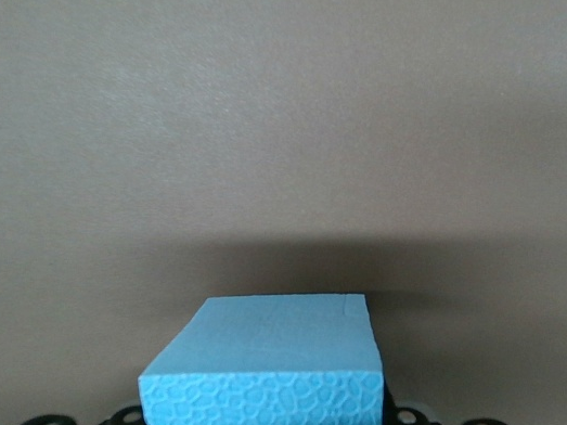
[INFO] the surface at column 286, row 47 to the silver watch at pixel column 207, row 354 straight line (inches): not in frame
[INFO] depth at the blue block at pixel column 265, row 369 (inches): 4.0
